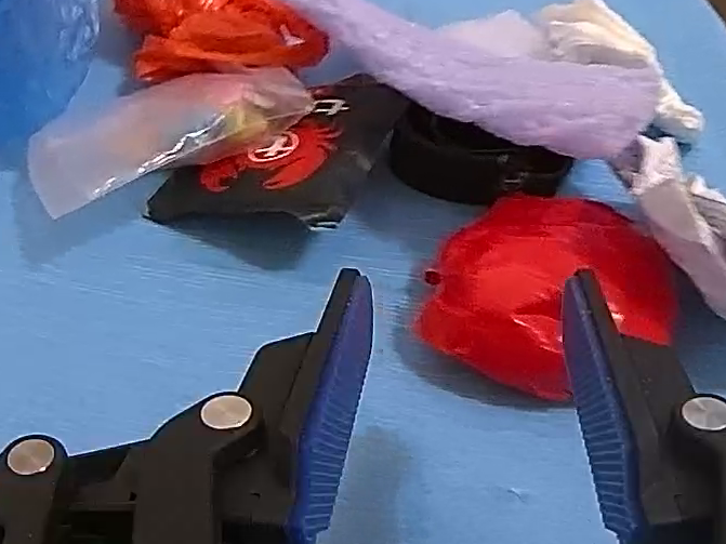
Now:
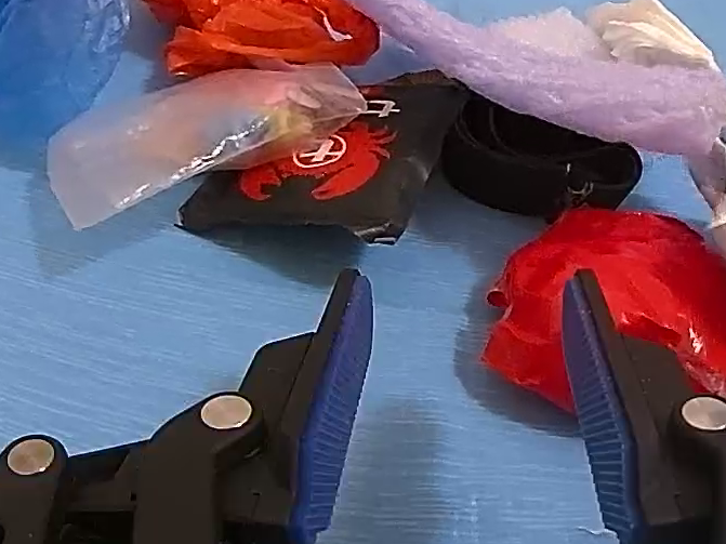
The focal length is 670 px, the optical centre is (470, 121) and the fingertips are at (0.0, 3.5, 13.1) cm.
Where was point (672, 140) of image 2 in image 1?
[580, 143]
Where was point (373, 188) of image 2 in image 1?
[319, 178]
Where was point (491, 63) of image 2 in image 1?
[419, 69]
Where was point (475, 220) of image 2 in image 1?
[413, 206]
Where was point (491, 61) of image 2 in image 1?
[419, 67]
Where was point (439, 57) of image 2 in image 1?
[373, 64]
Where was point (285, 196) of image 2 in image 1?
[240, 187]
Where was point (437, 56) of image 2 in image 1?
[371, 63]
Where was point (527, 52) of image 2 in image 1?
[468, 54]
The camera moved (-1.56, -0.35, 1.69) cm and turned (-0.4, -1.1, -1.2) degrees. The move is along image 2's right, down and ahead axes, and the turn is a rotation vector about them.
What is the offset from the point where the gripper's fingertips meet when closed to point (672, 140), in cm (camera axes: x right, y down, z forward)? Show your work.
Same point in image 1: (580, 143)
Lens distortion: too large to triangulate
Depth by eye ~ 21.0 cm
Right of the camera ~ 6.5 cm
Down from the camera ~ 0.6 cm
Offset = (right, down, depth) - fingertips = (6.5, 0.6, 21.0) - (0.0, 3.5, 13.1) = (6.5, -2.9, 7.9) cm
Between the fingers? no
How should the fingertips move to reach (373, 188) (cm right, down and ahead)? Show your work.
Same point in image 1: (319, 178)
Lens distortion: small
Corrected for the turn = (319, 178) rotated by (0.4, 1.1, 1.2) degrees = (331, 170)
Shift in x = 331 - 373 = -42 px
Pixels from centre = 331 - 470 = -139 px
Depth = (focal length * move right - pixels from centre * move ahead) / shift = (670 * (-1.56) - (-139) * 1.69) / (-42) = (-1045.2 - (-234.91)) / (-42) = -810.29 / (-42) = 19.3 cm
Right of the camera = (x - centre x) * depth / focal length = (373 - 470) * 19.3 / 670 = -2.8 cm
Down from the camera = (y - centre y) * depth / focal length = (188 - 121) * 19.3 / 670 = 1.9 cm
Offset = (right, down, depth) - fingertips = (-2.8, 1.9, 19.3) - (0.0, 3.5, 13.1) = (-2.8, -1.6, 6.2) cm
Between the fingers? no
